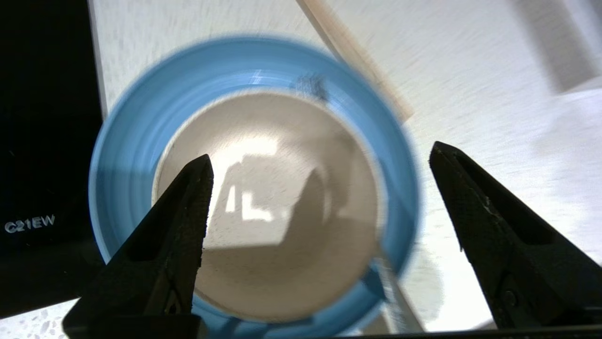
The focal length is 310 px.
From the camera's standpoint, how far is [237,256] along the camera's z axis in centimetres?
18.1

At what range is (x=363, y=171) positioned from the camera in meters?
0.175

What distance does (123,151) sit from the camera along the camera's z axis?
170 mm

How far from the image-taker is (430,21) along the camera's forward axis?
11.38 inches

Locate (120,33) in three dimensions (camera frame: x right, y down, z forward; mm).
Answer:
(-123, -96, 208)

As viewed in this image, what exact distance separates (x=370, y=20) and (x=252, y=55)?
0.424 ft

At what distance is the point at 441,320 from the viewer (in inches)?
8.32

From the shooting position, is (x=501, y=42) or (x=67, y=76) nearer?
(x=67, y=76)

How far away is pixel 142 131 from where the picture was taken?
179mm

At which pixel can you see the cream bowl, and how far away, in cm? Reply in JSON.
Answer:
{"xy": [282, 207], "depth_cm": 19.5}

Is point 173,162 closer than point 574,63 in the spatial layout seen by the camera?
Yes

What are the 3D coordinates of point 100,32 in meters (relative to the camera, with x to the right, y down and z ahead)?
(-0.134, -0.096, 0.205)

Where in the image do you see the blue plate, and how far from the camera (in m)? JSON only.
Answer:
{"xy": [136, 136], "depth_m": 0.176}

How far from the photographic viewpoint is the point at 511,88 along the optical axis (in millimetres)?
293

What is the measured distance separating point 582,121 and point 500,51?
0.366ft

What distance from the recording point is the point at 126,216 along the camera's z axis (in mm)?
165

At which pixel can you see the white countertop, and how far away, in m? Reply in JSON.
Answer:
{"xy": [493, 94], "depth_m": 0.285}

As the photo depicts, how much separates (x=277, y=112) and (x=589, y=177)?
1.036ft

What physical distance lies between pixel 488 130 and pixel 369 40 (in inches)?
5.26

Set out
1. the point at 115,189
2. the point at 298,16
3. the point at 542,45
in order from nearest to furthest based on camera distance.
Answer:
the point at 115,189
the point at 298,16
the point at 542,45
